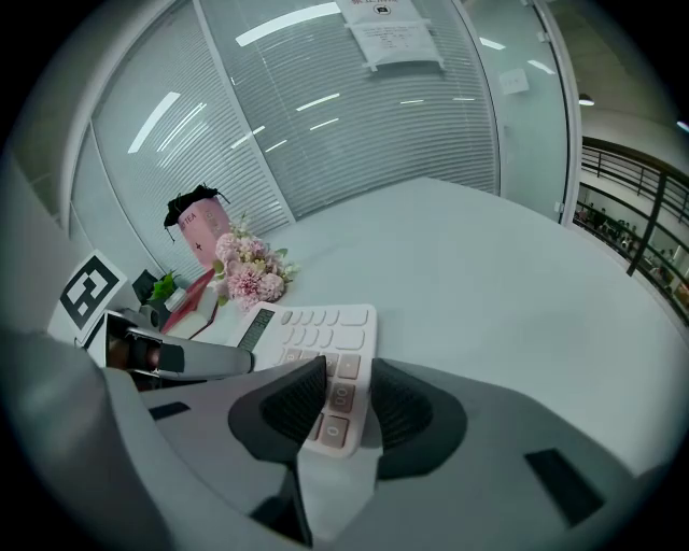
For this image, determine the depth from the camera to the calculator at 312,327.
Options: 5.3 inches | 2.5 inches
5.3 inches
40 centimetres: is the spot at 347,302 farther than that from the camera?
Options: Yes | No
No
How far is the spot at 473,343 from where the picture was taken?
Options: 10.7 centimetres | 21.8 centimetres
10.7 centimetres
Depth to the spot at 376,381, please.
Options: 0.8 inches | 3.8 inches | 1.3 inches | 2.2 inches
3.8 inches
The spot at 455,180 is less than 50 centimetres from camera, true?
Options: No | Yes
No
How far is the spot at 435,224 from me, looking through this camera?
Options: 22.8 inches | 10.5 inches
10.5 inches
